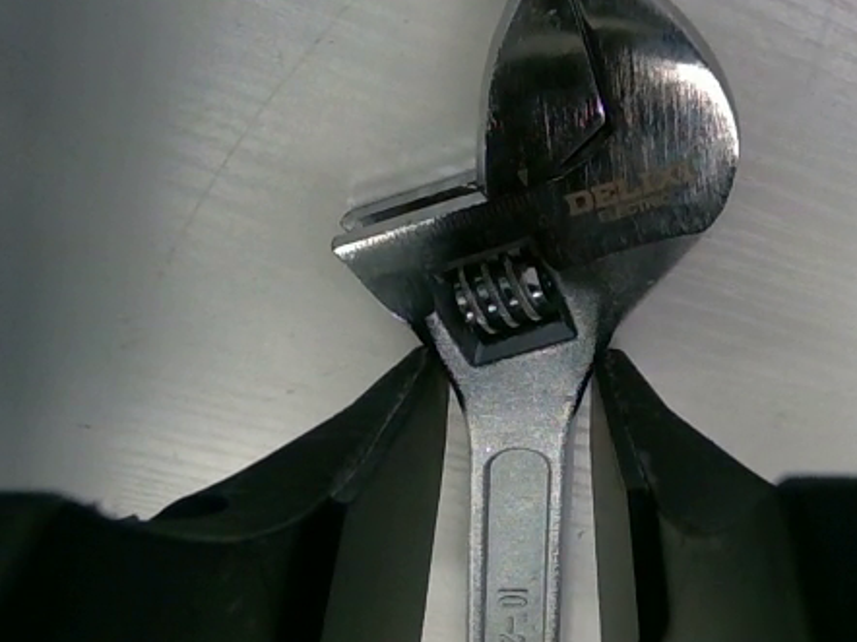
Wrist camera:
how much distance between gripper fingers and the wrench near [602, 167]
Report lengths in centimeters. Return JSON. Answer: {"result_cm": 5.1}
